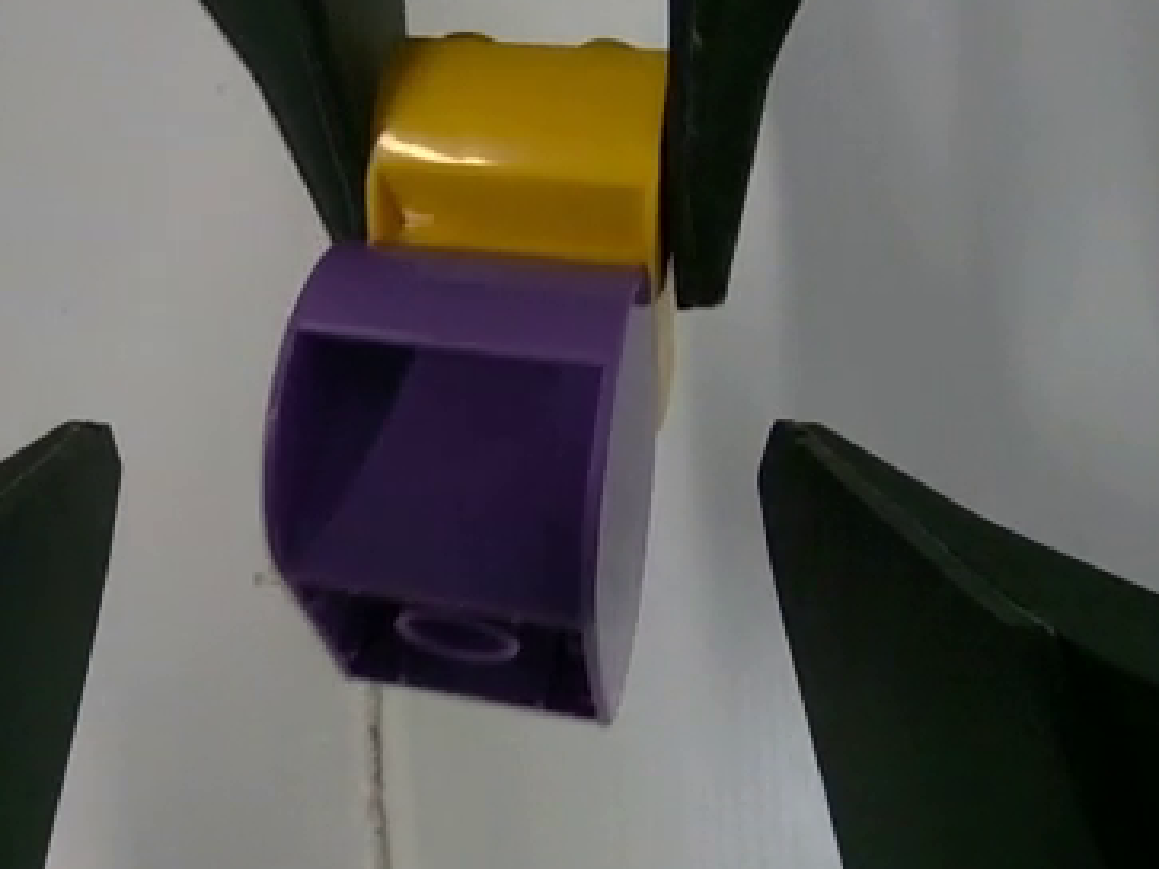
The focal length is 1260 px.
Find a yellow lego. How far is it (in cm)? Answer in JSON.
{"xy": [515, 151], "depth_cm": 13.2}
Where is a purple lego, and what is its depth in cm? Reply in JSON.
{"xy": [458, 439], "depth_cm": 12.3}
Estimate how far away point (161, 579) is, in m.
0.435
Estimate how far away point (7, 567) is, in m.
0.115
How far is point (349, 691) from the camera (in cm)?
37.6
